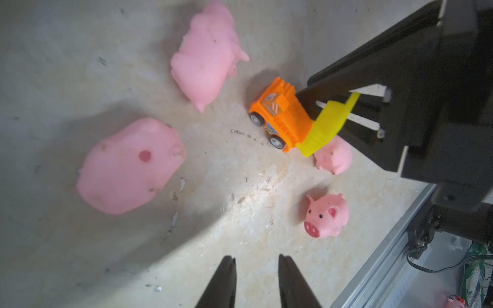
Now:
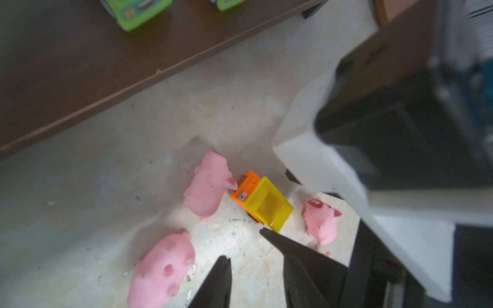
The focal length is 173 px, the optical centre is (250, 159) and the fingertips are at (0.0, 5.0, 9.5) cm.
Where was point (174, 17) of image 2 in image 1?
out of view
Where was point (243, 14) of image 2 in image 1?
out of view
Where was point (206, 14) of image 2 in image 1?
out of view
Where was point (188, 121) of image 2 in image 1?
out of view
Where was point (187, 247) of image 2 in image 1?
[174, 137]
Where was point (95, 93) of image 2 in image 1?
out of view
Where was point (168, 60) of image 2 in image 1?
out of view
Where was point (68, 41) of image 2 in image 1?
out of view
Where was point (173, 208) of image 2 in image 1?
[155, 93]
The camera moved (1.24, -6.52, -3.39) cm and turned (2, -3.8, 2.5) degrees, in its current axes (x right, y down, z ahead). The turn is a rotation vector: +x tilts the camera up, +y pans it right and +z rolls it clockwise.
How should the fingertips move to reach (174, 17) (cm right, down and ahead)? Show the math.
In image 1: out of view, so can't triangulate
Estimated depth ~ 9.4 cm
Right of the camera ~ -4.1 cm
Down from the camera ~ -7.2 cm
From the fingertips = (right, down, depth) - fingertips = (-4.1, -7.2, 9.4) - (0.0, 5.0, 9.5) = (-4.1, -12.2, -0.1) cm
Between the fingers? no
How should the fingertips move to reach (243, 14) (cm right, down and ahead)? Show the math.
In image 1: out of view, so can't triangulate
Estimated depth ~ 11.0 cm
Right of the camera ~ -0.4 cm
Down from the camera ~ -8.7 cm
From the fingertips = (right, down, depth) - fingertips = (-0.4, -8.7, 11.0) - (0.0, 5.0, 9.5) = (-0.4, -13.7, 1.5) cm
Between the fingers? no
